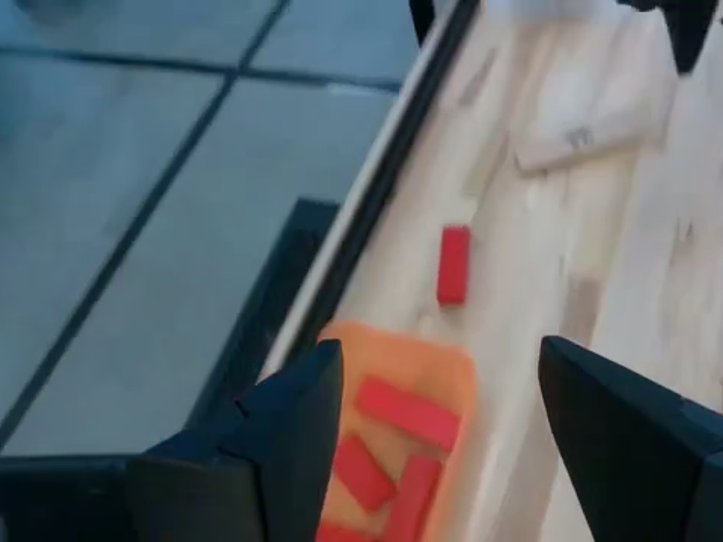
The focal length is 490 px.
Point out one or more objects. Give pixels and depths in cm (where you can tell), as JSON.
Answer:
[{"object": "loose red block", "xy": [454, 262], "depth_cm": 44.1}, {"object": "clear tray", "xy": [586, 121]}]

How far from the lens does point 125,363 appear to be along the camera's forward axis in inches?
62.25

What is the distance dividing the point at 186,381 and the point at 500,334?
1274 millimetres

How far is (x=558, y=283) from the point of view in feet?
1.364

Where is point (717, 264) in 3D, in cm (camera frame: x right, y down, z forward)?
(29.3, -0.6, 37.9)

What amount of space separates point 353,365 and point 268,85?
1.885 m

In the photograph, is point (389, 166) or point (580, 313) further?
point (389, 166)

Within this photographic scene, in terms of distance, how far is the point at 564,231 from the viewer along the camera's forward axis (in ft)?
1.433

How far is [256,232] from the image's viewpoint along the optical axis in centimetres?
168.3

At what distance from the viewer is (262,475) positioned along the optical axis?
0.205ft

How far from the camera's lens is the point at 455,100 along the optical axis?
55.3cm

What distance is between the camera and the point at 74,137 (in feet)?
7.531

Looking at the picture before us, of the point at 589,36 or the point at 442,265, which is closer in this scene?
the point at 442,265

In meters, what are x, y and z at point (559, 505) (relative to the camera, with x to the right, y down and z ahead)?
(0.143, 0.170, 0.340)

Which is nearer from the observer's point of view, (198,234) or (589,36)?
(589,36)

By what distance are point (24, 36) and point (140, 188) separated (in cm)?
185.0

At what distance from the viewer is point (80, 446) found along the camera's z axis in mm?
1486

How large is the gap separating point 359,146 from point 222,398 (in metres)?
1.174
